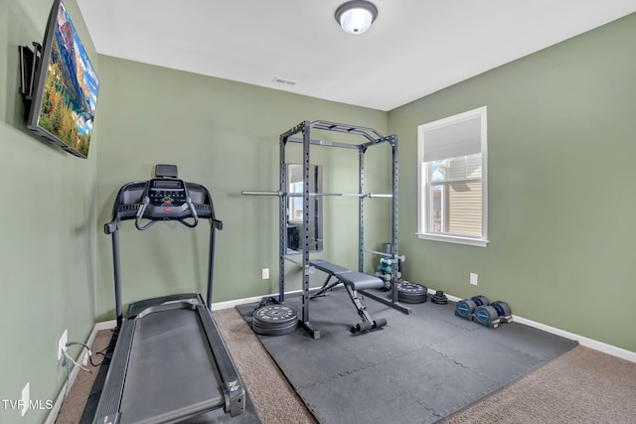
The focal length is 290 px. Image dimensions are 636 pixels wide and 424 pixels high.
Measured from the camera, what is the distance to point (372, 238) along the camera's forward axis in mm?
4504

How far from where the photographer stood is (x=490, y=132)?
320cm

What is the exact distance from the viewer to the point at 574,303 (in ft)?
8.48

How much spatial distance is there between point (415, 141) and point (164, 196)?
3307mm

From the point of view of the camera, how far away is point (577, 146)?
2.54 metres

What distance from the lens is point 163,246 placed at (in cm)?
307

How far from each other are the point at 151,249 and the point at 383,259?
296 centimetres

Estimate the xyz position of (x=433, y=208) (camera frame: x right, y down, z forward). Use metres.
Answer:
(1.62, -0.06, 4.02)

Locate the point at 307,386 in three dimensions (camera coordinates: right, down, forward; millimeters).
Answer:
(-70, 1172, 1925)

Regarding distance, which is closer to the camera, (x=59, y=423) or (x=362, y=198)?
(x=59, y=423)

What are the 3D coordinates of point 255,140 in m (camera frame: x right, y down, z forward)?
(-0.77, -0.88, 3.55)

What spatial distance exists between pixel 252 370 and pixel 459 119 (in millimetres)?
3505

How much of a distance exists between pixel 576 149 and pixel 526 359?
187 centimetres

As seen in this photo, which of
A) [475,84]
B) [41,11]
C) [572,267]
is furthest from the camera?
[475,84]

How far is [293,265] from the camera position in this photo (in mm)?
3836

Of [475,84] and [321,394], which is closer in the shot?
[321,394]

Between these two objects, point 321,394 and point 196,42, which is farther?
point 196,42

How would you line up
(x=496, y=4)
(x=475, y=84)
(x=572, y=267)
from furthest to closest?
(x=475, y=84) > (x=572, y=267) > (x=496, y=4)

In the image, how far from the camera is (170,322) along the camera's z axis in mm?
2393

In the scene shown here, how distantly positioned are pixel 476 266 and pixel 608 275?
44.4 inches

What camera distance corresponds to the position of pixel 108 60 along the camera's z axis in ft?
9.34

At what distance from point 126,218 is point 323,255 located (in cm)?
244

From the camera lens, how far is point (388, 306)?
11.2 ft
